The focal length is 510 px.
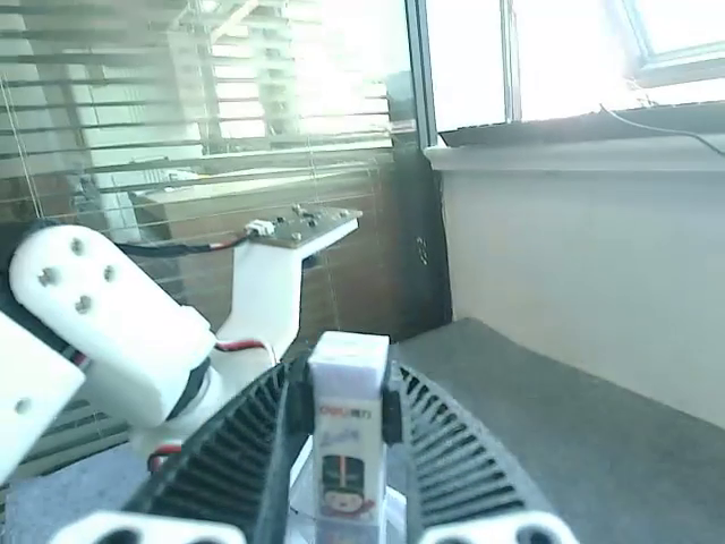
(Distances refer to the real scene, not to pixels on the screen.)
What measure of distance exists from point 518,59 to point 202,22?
48.3cm

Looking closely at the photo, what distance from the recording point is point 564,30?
860 millimetres

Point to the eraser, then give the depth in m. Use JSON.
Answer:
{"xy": [346, 443], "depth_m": 0.122}

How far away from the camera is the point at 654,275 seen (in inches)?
20.08

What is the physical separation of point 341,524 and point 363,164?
25.95 inches

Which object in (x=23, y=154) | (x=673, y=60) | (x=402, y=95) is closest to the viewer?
(x=23, y=154)

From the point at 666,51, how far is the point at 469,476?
103.2 cm

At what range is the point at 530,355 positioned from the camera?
2.213 feet

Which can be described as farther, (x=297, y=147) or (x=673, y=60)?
(x=673, y=60)

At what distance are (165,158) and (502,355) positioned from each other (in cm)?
49.9

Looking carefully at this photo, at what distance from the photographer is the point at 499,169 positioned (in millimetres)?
638

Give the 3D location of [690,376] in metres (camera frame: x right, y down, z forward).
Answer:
(0.308, 0.102, 0.501)

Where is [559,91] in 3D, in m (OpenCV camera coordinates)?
(0.310, -0.308, 0.869)

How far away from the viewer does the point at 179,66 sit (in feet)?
2.06

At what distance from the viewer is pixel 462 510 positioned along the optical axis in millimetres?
82

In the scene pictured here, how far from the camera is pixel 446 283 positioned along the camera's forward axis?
81.9cm

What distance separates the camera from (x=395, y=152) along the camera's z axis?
2.519ft

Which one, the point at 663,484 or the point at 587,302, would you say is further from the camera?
the point at 587,302
